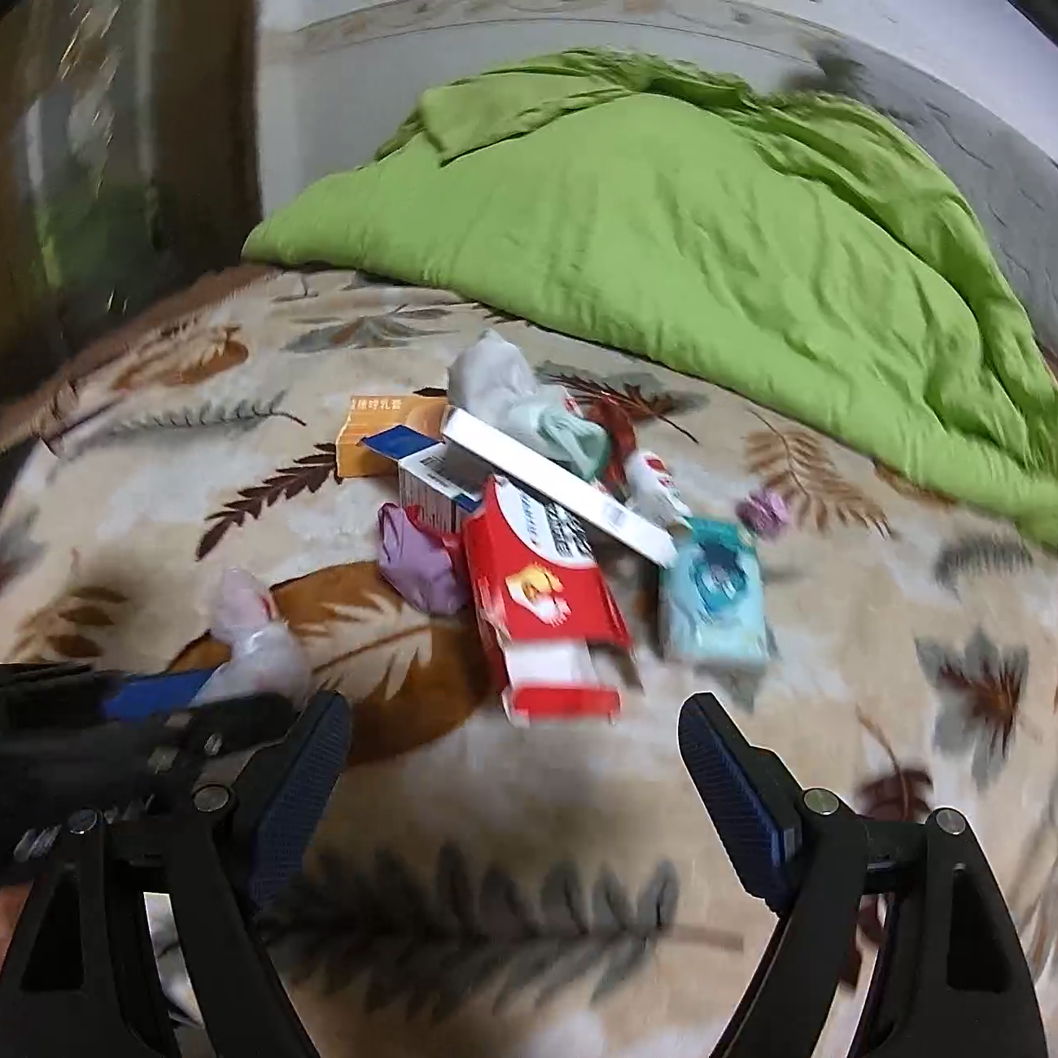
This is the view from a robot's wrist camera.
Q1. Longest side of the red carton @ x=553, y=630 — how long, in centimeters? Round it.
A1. My estimate is 9 centimeters.

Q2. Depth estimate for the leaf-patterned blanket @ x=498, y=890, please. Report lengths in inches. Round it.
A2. That's 6 inches.

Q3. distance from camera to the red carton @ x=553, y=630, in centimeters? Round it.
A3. Its depth is about 17 centimeters.

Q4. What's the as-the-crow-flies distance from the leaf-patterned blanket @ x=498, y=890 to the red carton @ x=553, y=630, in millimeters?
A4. About 97 millimeters, straight-line.

